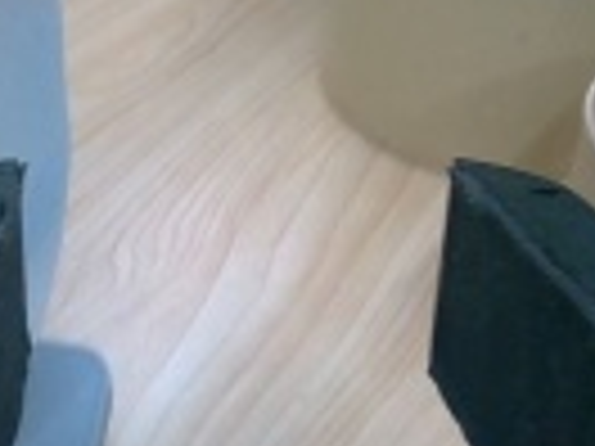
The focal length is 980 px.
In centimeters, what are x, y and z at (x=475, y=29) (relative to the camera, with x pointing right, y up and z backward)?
(5.9, 6.6, -34.7)

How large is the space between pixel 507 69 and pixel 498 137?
0.03 m

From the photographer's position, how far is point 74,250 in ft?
1.14

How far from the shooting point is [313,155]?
1.297 ft

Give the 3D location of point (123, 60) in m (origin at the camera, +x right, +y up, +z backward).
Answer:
(-0.076, 0.071, -0.422)

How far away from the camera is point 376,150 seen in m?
0.40

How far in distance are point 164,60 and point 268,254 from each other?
0.12 m

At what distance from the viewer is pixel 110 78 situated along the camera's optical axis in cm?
41.3

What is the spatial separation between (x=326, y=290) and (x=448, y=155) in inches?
3.14

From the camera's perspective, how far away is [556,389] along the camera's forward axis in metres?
0.09

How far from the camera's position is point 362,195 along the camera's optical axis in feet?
1.25

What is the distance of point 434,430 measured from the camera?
1.031 feet

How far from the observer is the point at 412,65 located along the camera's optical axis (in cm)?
36.9

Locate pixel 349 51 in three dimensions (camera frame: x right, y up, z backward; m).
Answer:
(0.019, 0.067, -0.391)

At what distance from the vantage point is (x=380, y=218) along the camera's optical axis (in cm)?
37.6

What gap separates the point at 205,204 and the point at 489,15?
0.12 metres

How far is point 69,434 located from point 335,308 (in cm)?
11.5
